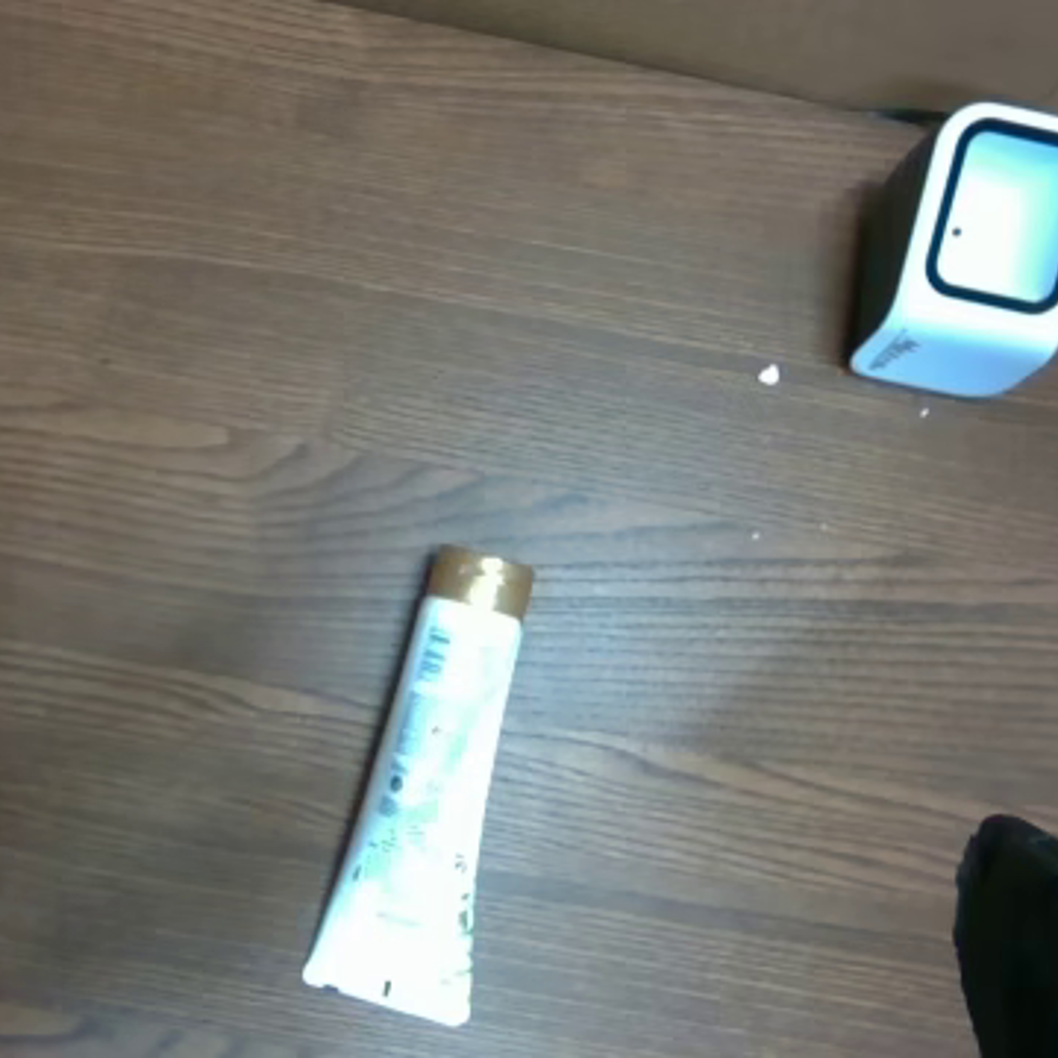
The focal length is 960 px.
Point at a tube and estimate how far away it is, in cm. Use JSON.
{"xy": [389, 956], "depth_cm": 43.3}
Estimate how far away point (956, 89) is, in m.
0.523
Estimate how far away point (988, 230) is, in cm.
45.9
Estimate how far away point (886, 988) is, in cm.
46.8
